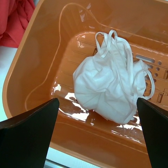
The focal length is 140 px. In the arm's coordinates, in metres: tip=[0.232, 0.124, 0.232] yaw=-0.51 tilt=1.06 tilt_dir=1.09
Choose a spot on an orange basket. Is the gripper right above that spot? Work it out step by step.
Orange basket: at (31, 63)
Where the gripper would land: (101, 106)
Error right in the image ≈ -0.128 m
Error up in the image ≈ 0.077 m
Image right, in the arm's axes = (cos(yaw), sin(yaw)) = (cos(-0.51), sin(-0.51)) = (0.873, -0.488)
Image up, in the arm's axes = (-sin(yaw), cos(yaw)) = (0.488, 0.873)
Move = error right * image right + error up * image up = -0.128 * (0.873, -0.488) + 0.077 * (0.488, 0.873) = (-0.074, 0.130) m
Goal = tip + move = (0.232, 0.124) + (-0.074, 0.130) = (0.158, 0.254) m
Length of the move = sqrt((-0.074)^2 + 0.130^2) = 0.150 m
Lined up (within 0.02 m)? 0.150 >= 0.02, so no
